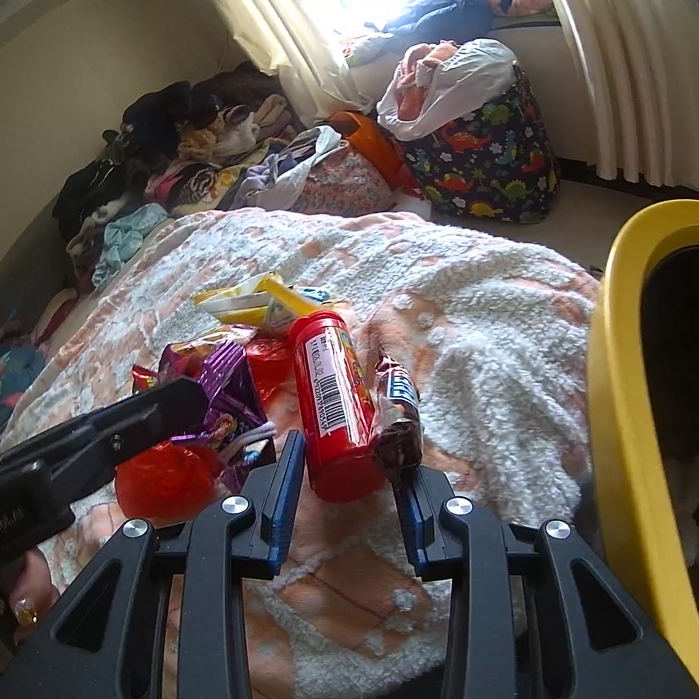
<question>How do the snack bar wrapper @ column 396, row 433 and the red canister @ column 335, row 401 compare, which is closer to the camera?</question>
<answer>the snack bar wrapper</answer>
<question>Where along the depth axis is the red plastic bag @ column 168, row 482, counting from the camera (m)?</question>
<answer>0.134 m</answer>
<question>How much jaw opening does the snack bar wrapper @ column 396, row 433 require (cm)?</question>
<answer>1.4 cm</answer>
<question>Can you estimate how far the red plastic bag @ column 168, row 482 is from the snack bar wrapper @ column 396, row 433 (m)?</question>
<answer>0.113 m</answer>
